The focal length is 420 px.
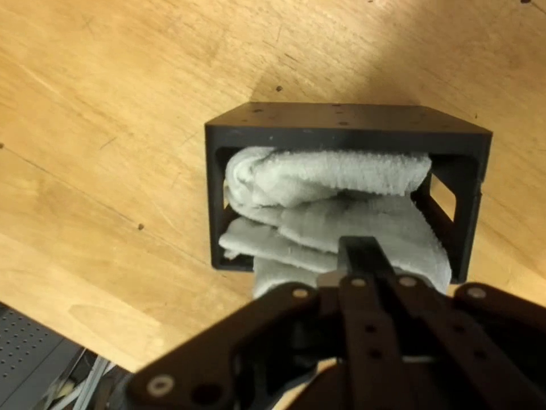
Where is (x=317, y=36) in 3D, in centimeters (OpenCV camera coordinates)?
(3.2, -12.3, 30.5)

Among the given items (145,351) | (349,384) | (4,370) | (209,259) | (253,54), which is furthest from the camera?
(4,370)

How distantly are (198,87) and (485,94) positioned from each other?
0.708 feet

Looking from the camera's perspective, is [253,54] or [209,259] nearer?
[253,54]

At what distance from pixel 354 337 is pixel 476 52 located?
0.277 metres

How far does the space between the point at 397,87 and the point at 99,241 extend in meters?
0.286

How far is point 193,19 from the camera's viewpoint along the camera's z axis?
311 millimetres

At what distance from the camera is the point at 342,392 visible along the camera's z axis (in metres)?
0.084

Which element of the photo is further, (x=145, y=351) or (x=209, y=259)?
(x=145, y=351)

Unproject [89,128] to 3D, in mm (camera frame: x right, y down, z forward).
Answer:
(-151, -62, 348)

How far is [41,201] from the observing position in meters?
0.374

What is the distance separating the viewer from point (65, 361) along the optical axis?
1081 mm

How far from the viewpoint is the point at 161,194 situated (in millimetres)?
359

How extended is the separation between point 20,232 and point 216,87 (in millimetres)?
228

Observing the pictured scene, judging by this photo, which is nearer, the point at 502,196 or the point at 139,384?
the point at 139,384

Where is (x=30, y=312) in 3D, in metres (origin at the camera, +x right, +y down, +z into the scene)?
(-0.236, 0.105, 0.414)

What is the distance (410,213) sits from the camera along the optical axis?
22.0 cm

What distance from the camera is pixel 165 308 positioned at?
395 millimetres

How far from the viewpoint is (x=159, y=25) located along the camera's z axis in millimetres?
316

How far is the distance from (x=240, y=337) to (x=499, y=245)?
12.10 inches

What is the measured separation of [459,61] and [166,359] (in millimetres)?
294

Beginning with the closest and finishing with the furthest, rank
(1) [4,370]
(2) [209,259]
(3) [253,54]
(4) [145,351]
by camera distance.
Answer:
(3) [253,54] < (2) [209,259] < (4) [145,351] < (1) [4,370]

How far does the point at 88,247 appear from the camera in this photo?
384 millimetres
